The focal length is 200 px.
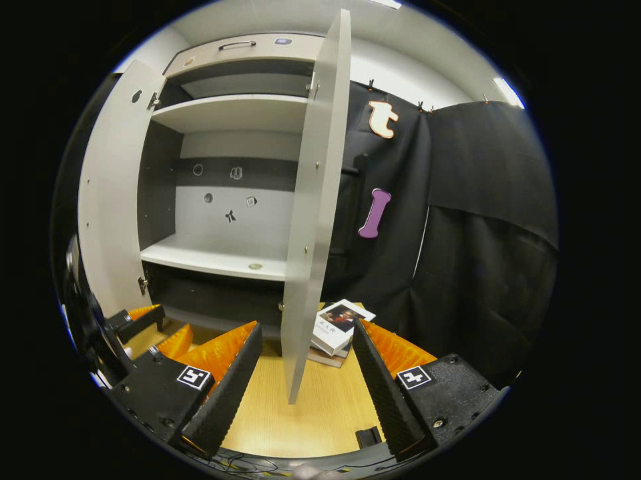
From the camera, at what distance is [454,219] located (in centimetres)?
91.2

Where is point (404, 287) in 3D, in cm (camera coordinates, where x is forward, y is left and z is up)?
(119.5, -55.5, -33.2)

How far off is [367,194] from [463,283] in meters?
0.744

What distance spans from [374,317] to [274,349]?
0.368 meters

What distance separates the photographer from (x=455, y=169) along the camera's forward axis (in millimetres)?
865

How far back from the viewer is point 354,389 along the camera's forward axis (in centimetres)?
41.3

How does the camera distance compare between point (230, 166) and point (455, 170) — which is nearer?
point (230, 166)

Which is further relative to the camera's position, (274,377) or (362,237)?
(362,237)

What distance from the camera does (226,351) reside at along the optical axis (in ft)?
0.309

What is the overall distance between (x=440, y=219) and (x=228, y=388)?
1.228 m

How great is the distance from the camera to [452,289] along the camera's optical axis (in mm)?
883

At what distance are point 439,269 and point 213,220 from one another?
3.755 feet

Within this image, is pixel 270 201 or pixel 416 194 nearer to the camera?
pixel 270 201

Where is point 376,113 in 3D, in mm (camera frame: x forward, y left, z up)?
(868, -335, 824)

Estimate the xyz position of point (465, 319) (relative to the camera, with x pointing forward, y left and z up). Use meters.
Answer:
(0.744, -0.784, -0.442)

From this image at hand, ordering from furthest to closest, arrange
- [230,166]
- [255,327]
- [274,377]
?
[230,166], [274,377], [255,327]

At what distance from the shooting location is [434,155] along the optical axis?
994mm

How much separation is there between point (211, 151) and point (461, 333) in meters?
1.452

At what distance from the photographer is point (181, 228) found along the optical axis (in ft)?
1.959

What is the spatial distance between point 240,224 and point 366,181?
0.674m

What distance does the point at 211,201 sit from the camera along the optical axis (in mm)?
593

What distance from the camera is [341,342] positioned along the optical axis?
51.4 centimetres

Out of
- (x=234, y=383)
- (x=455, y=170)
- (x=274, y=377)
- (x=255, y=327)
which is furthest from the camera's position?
(x=455, y=170)
